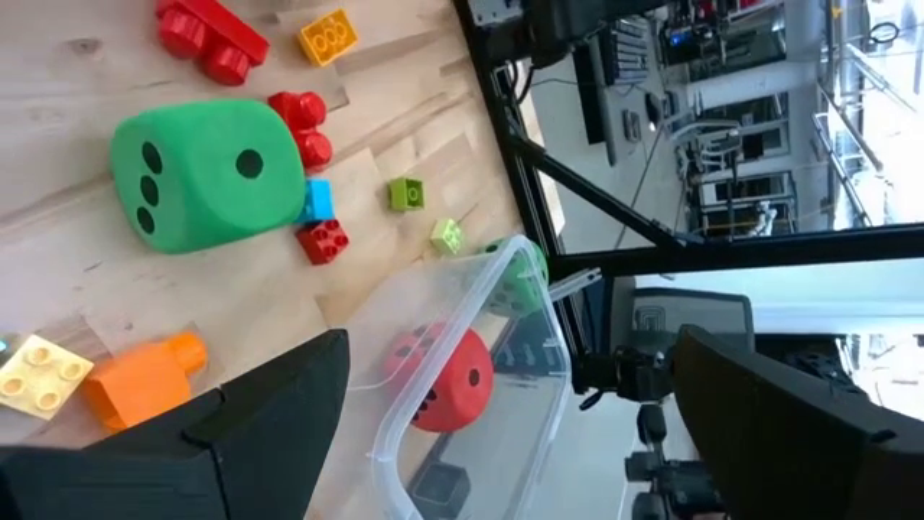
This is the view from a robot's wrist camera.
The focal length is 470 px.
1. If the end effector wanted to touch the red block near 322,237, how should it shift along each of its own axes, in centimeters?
12.9cm left, 5.5cm down, 27.1cm forward
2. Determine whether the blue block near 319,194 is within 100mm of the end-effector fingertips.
no
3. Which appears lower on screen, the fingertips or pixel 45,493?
pixel 45,493
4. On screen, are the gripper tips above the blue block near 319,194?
no
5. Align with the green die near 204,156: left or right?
left
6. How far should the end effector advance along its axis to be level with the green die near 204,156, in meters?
0.155m
